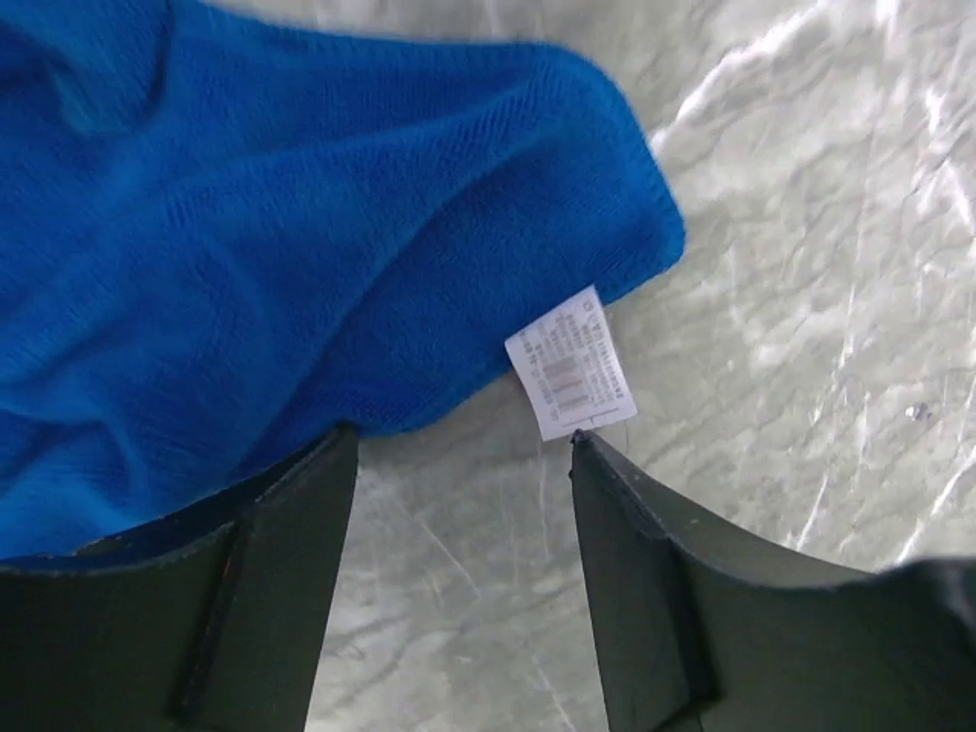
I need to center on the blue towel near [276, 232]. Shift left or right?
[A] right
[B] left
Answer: [B] left
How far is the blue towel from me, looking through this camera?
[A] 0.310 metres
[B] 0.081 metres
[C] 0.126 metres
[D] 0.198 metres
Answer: [C] 0.126 metres
